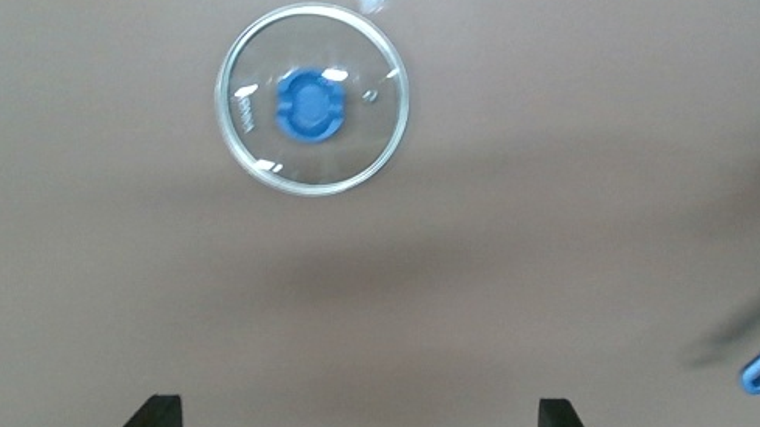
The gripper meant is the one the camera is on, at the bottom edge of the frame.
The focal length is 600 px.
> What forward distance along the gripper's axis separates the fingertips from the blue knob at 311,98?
Around 14 inches.
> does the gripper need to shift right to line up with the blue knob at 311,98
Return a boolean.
False
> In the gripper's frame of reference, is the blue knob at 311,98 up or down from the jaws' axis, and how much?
4 inches up.
